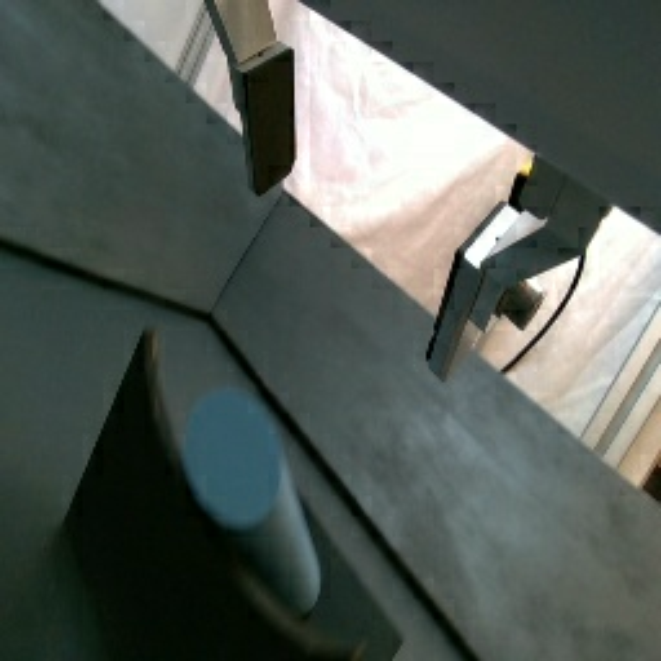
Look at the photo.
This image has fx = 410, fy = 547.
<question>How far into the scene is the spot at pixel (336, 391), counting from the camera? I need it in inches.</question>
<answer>16.1 in</answer>
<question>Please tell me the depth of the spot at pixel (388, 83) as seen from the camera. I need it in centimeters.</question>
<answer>65.8 cm</answer>
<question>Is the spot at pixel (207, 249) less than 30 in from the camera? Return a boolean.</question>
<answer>true</answer>
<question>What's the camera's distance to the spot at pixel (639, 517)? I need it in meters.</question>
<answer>0.343 m</answer>
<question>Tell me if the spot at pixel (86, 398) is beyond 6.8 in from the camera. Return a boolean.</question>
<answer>true</answer>
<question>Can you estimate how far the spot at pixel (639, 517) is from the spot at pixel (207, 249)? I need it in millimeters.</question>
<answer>465 mm</answer>
